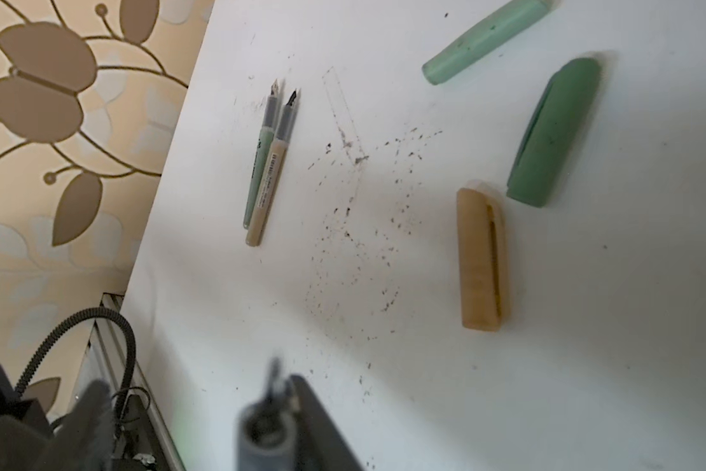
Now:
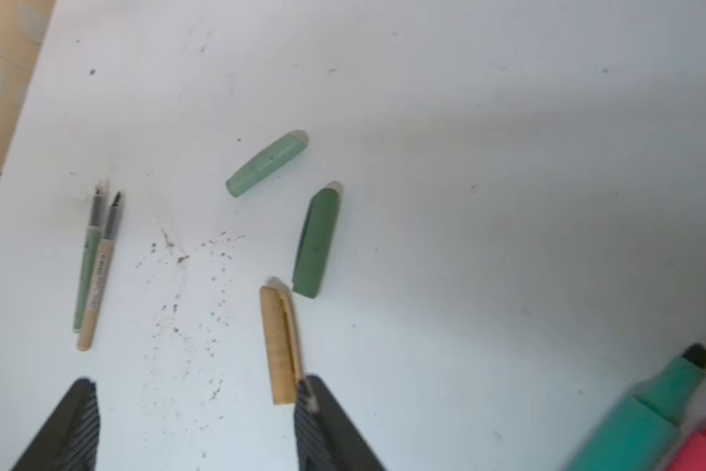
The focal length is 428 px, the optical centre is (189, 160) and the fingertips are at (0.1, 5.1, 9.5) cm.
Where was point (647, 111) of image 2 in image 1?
out of view
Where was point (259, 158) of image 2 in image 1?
[475, 31]
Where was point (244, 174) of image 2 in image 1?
[449, 54]
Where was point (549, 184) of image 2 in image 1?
out of view
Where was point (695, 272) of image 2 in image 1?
out of view
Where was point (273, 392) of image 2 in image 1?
[463, 314]
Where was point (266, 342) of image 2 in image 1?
[460, 256]
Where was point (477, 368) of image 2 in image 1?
out of view
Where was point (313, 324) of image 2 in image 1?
[536, 238]
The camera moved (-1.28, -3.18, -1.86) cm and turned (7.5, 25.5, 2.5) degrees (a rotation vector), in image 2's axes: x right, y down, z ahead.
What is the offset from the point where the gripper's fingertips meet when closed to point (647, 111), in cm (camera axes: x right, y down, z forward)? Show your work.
Match in image 1: out of view, so can't triangulate
Depth by eye ~ 17.7 cm
Right of the camera = (x - centre x) * depth / focal length = (647 - 189) * 17.7 / 428 = 18.9 cm
Down from the camera = (y - centre y) * depth / focal length = (111 - 160) * 17.7 / 428 = -2.0 cm
Offset = (right, down, depth) - fingertips = (18.9, -2.0, 17.7) - (0.1, 5.1, 9.5) = (18.8, -7.1, 8.2) cm
Between the fingers? no
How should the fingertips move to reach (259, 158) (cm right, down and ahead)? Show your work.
Match in image 1: (475, 31)
Lens distortion: small, but non-square pixels can throw off triangulation
Depth by eye ~ 28.3 cm
Right of the camera = (x - centre x) * depth / focal length = (259 - 189) * 28.3 / 428 = 4.6 cm
Down from the camera = (y - centre y) * depth / focal length = (158 - 160) * 28.3 / 428 = -0.1 cm
Offset = (right, down, depth) - fingertips = (4.6, -0.1, 28.3) - (0.1, 5.1, 9.5) = (4.5, -5.2, 18.8) cm
Between the fingers? no
